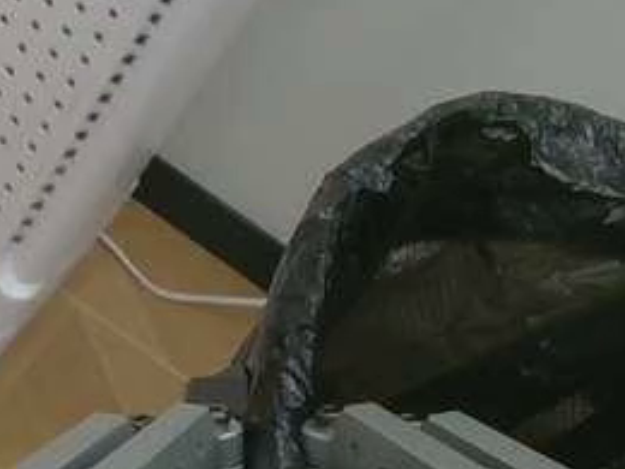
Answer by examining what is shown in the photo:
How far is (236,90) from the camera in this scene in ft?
3.279

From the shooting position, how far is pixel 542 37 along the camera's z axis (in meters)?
0.938

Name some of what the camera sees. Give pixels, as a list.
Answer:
- bin (594, 330)

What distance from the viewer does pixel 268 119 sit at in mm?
1007

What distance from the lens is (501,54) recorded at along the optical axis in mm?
949

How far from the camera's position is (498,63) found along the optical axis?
0.954 meters

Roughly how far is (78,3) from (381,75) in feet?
1.680

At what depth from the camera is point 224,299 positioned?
3.295ft

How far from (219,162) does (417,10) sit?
0.265 metres

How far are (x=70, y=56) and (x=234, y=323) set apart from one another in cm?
51.6

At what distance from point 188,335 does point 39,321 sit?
0.169m

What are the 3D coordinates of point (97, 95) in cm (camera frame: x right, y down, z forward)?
(-12.1, -7.9, 52.1)

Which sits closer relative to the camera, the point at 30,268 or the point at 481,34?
the point at 30,268

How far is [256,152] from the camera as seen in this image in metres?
1.023

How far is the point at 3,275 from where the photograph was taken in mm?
579

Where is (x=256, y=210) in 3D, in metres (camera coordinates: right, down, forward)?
(-0.062, -0.027, 1.048)
